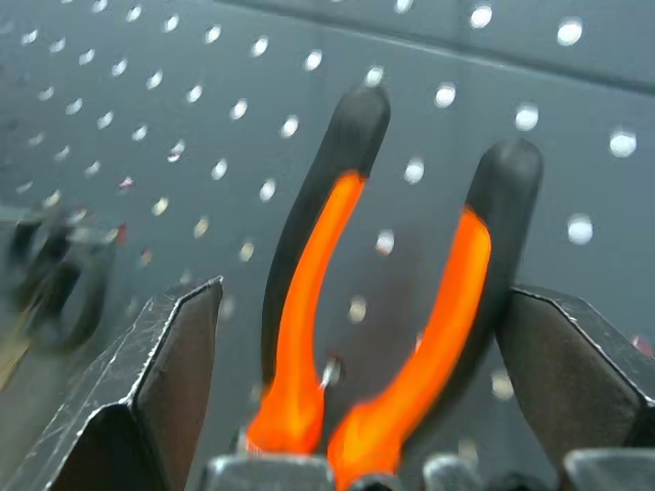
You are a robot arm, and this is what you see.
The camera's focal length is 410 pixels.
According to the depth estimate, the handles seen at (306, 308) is 10.0 cm from the camera.
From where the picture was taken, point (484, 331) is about 8.8 cm away.
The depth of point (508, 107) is 13.3 cm.
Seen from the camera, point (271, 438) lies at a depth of 9.5 cm.
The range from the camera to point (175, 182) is 17.4 cm.
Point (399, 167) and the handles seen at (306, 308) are 6.9 cm apart.
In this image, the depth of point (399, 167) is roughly 14.3 cm.
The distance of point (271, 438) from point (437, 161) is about 10.1 cm.
